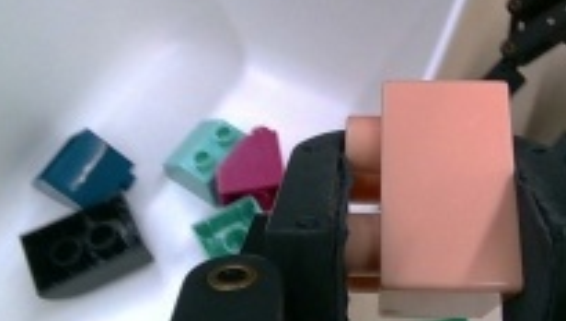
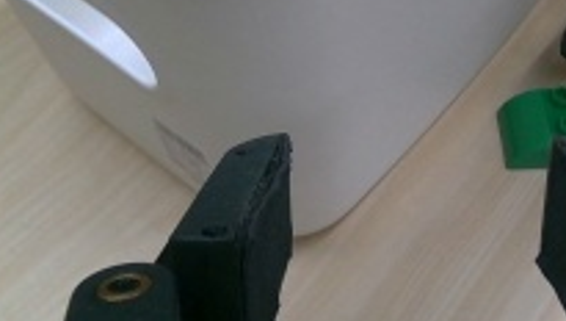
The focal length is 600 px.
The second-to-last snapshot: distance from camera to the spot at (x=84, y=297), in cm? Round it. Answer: Approximately 29 centimetres.
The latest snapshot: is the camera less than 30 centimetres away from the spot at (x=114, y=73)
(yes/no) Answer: Yes
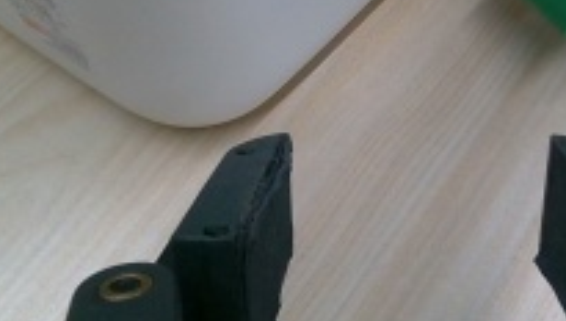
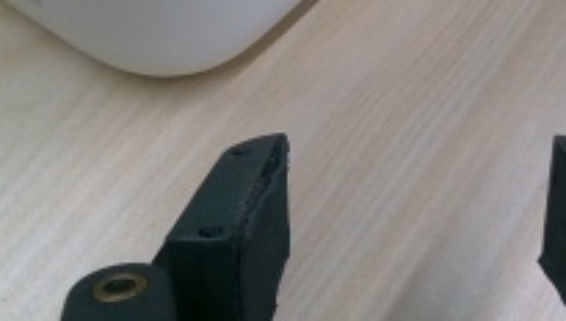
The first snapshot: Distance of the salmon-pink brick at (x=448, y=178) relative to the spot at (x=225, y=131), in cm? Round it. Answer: My estimate is 22 centimetres.
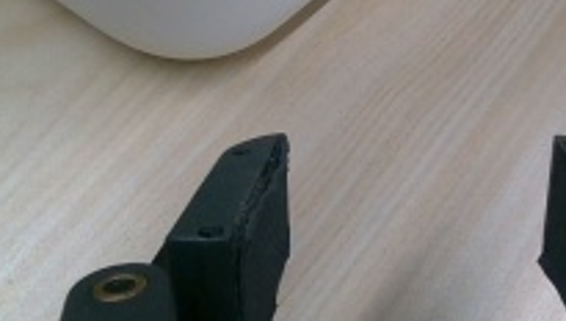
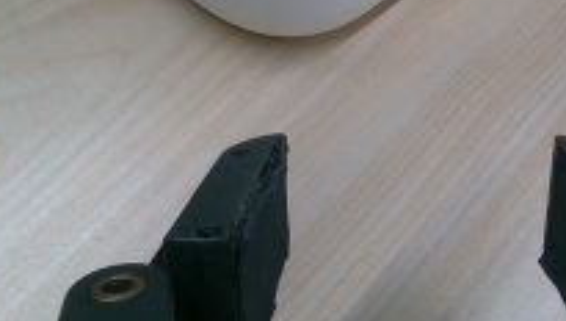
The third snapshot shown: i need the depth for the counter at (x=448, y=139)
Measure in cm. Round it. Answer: It's roughly 18 centimetres from the lens.
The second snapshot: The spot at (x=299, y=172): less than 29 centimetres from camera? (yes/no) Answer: Yes
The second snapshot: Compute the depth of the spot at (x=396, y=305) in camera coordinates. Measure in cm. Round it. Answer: Depth: 23 centimetres.
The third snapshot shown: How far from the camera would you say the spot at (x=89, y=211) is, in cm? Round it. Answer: Depth: 18 centimetres.
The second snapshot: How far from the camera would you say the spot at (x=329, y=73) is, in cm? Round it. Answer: 16 centimetres.
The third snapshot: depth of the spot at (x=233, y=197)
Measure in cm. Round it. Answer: That's 9 centimetres.
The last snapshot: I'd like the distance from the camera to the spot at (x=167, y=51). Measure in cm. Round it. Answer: The camera is 17 centimetres from the spot at (x=167, y=51).
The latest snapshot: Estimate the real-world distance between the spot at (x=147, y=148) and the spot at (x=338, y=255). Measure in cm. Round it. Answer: Best guess: 5 centimetres.
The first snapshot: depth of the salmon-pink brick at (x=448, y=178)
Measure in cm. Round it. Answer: The depth is 9 centimetres.
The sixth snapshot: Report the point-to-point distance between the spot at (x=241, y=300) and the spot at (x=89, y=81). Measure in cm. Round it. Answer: Close to 10 centimetres.
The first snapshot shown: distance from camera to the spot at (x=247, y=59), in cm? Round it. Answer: It's about 34 centimetres away.
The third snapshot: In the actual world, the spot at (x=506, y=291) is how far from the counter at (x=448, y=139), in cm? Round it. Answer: That's roughly 5 centimetres.
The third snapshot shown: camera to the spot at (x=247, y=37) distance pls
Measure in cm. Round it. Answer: The camera is 16 centimetres from the spot at (x=247, y=37).
